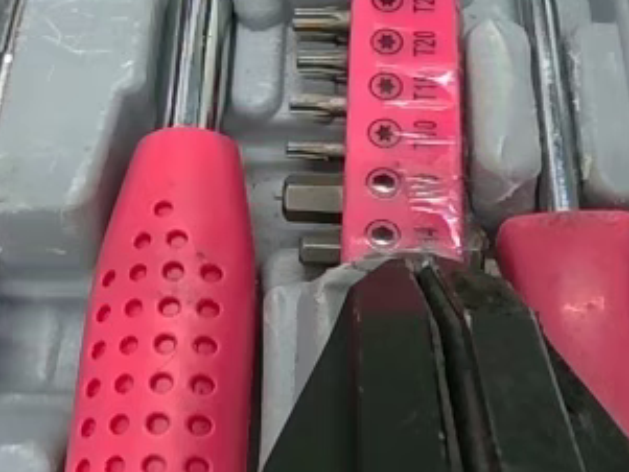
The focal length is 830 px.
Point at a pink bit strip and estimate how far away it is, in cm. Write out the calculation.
Location: (400, 118)
Opposite edges: (345, 122), (462, 122)
Span in pixels = 462 - 345 = 117 px
True span ~ 1.6 cm
Depth = focal length * true span / span in pixels = 830 * 1.6 / 117 = 11.4 cm
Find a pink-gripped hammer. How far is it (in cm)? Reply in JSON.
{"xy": [182, 328], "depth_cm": 9.7}
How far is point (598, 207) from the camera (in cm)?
10.9
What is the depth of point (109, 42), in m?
0.118
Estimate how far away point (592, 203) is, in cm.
11.0
